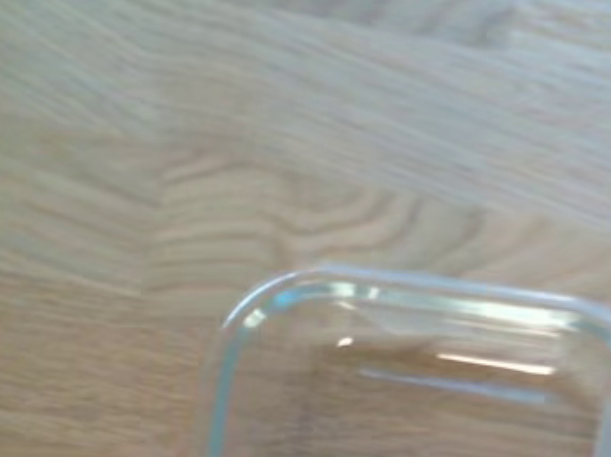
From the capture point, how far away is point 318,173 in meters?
0.35

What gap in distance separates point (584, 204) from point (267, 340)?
109 mm

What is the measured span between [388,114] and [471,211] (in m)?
0.04

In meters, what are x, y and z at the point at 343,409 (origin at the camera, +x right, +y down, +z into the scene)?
(0.012, 0.057, 0.335)

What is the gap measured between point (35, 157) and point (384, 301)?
0.12 metres

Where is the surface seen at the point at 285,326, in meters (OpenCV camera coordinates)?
(-0.006, 0.031, 0.342)

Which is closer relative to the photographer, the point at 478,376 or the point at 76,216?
the point at 478,376

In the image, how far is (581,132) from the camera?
337mm

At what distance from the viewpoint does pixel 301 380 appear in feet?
1.11

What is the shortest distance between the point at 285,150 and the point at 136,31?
64 millimetres

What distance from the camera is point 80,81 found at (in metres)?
0.37

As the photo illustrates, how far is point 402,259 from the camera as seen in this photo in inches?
13.38

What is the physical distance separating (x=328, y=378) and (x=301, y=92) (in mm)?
93

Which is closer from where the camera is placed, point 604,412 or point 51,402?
point 604,412

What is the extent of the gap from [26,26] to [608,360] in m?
0.22

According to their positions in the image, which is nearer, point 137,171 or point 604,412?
point 604,412

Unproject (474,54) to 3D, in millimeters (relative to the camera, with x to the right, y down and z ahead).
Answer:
(54, -55, 346)

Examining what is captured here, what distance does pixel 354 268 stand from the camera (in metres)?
0.34

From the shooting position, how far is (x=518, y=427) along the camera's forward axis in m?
0.33

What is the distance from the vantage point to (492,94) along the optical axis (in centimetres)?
34.3

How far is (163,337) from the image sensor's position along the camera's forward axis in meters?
0.35
